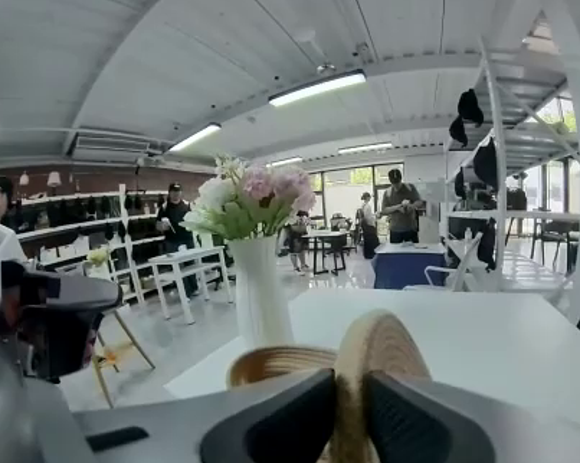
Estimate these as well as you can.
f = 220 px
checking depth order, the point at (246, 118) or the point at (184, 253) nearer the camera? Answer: the point at (184, 253)
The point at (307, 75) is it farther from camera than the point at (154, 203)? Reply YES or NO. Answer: NO
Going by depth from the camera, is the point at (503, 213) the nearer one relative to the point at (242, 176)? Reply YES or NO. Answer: NO
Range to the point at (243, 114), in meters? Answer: roughly 3.28 meters
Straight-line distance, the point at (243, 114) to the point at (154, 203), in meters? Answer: roughly 2.41 meters
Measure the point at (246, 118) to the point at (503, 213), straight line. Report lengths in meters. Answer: roughly 3.99 meters
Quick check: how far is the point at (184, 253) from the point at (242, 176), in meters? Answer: roughly 2.63 meters
